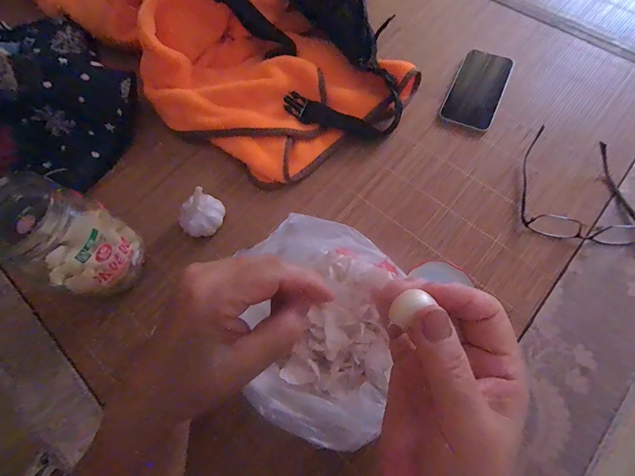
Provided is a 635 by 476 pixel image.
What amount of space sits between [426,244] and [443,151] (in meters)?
0.146

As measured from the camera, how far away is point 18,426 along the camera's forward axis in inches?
14.97

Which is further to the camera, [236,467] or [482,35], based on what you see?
[482,35]

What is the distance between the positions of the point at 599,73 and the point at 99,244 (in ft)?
2.312

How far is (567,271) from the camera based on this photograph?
1.251 feet

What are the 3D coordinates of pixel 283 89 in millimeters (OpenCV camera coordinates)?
(-47, -209, 458)

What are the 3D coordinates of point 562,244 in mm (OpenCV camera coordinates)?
(295, 8, 392)

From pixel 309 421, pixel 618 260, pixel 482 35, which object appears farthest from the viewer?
pixel 482 35

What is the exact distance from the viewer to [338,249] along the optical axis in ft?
1.083

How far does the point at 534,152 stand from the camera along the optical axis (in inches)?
17.32

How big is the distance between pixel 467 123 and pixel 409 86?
0.331 feet

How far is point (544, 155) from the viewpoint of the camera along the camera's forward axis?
439mm

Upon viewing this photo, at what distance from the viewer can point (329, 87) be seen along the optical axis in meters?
0.470

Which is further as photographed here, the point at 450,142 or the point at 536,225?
the point at 450,142

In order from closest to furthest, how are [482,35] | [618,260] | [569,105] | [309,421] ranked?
[309,421], [618,260], [569,105], [482,35]

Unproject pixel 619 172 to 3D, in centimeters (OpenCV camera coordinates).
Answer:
(39.4, -8.6, 42.4)

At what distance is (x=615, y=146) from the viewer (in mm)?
440

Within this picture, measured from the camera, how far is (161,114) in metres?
0.471

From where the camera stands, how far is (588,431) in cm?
32.0

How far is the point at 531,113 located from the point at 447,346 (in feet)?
1.505

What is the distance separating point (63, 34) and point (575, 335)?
0.879 m

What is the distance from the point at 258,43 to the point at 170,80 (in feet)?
0.482
